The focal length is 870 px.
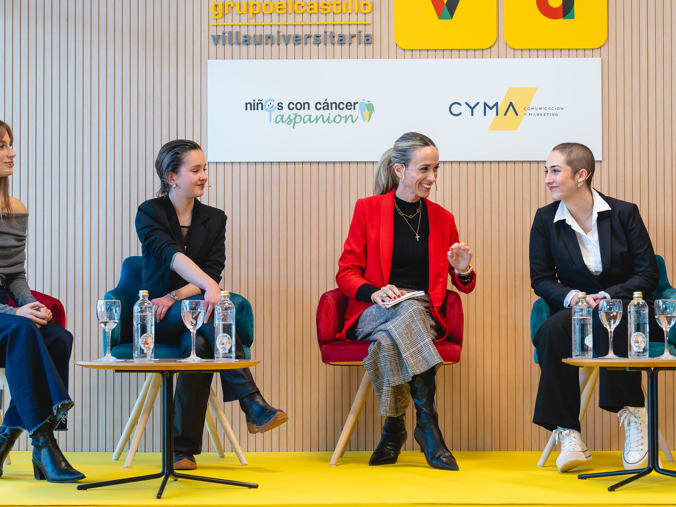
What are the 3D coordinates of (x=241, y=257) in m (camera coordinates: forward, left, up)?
(4.13, 0.45, -0.02)

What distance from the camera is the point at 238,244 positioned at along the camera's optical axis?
162 inches

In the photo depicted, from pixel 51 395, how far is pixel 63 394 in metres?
0.06

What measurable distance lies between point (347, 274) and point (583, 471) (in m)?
1.17

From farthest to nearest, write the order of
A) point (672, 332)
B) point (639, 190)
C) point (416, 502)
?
point (639, 190) → point (672, 332) → point (416, 502)

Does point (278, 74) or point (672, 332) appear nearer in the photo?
point (672, 332)

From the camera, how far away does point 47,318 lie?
3.12m

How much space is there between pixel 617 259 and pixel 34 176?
268 cm

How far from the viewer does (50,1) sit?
4253 millimetres

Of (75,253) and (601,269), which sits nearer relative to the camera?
(601,269)

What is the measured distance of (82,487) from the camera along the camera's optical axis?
2.88 meters

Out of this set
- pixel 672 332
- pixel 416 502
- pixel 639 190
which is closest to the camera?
pixel 416 502

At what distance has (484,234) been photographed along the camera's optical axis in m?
4.05

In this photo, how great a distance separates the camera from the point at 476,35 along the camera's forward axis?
13.4 ft

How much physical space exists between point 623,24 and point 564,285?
1422 mm

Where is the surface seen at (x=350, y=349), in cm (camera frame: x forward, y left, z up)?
(339, -5, -37)

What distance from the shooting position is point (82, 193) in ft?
13.7

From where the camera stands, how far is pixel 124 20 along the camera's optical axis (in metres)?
4.21

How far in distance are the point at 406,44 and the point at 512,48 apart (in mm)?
496

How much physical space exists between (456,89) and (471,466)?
174 cm

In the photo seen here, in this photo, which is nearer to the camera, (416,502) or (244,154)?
(416,502)

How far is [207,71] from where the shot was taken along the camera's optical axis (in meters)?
4.16

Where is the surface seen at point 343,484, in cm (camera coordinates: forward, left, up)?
(293, -2, -78)
